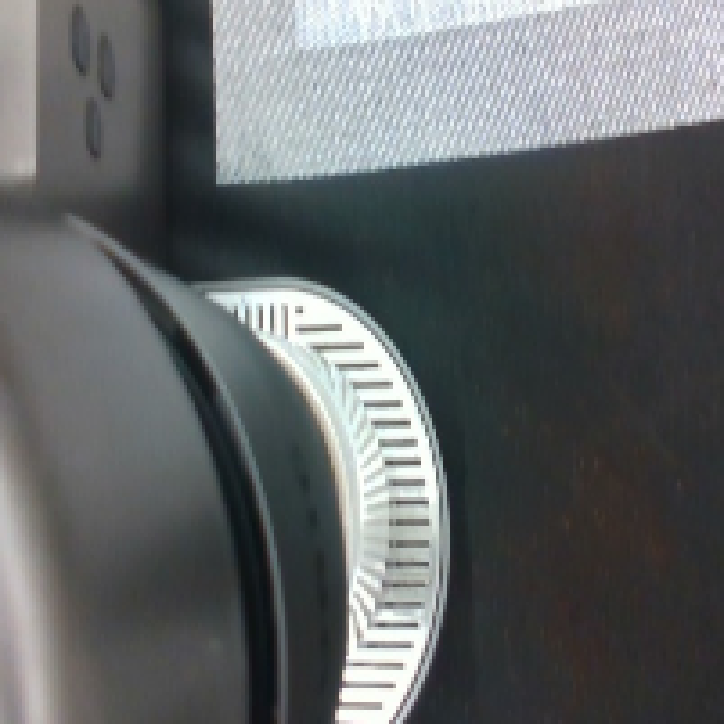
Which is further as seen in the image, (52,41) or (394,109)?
(394,109)

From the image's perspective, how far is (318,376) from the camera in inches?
14.05

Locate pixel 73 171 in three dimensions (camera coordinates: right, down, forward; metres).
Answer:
(-0.103, -0.046, 0.319)

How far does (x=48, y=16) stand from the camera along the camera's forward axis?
11.94 inches

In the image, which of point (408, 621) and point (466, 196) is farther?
point (466, 196)

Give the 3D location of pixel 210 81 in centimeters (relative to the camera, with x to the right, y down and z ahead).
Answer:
(-7.3, -9.0, 42.7)

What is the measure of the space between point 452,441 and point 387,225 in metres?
0.07

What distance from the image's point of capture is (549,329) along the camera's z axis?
0.40 metres

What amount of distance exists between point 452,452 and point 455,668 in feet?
0.21

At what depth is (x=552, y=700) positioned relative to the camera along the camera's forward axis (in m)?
0.39

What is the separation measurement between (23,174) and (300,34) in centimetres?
16.8

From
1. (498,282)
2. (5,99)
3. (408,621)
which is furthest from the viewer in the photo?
(498,282)

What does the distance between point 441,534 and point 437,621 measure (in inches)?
0.96

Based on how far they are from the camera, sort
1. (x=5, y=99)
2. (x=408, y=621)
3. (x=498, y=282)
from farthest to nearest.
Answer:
(x=498, y=282) → (x=408, y=621) → (x=5, y=99)

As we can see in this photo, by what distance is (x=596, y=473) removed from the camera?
39.5cm

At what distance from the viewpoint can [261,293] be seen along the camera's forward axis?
1.299 ft

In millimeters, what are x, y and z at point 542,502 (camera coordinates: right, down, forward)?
(81, 42, 398)

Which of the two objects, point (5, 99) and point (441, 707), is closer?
point (5, 99)

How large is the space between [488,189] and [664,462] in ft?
0.37

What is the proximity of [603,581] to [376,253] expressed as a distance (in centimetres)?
14.2

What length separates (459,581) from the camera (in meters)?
0.40

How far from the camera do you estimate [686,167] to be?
396 millimetres

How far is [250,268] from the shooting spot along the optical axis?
418 mm
